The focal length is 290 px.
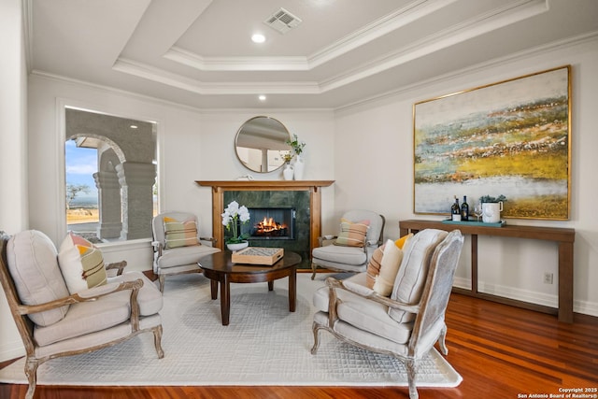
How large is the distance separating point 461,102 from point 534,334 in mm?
2698

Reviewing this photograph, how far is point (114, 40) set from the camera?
2.92 meters

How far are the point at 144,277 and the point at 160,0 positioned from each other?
2477 millimetres

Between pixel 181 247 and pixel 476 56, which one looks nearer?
pixel 476 56

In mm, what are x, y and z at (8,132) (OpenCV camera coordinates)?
(-2197, -509, 2189)

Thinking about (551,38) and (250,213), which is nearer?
(551,38)

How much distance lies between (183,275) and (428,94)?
447cm

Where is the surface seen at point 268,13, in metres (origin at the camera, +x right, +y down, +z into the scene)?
(-0.31, -1.89, 2.93)

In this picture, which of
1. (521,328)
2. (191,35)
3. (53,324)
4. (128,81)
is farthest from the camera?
(128,81)

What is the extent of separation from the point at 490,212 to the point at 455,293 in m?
1.13

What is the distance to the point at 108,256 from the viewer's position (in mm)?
4219

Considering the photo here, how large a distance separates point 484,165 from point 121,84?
4.91 meters

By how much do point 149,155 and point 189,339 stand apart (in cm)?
324

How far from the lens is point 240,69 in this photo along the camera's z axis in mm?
3887

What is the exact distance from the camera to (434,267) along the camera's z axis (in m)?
1.73

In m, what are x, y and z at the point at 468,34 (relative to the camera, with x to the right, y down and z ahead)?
(1.72, -1.67, 2.93)

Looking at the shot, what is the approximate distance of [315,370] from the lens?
205cm

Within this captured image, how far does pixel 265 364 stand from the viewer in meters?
2.12

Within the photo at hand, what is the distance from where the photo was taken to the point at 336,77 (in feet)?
13.6

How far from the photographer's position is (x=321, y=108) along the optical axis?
203 inches

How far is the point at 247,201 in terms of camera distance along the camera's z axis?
16.5ft

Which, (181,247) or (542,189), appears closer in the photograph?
(542,189)

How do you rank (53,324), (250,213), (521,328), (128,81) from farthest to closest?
1. (250,213)
2. (128,81)
3. (521,328)
4. (53,324)
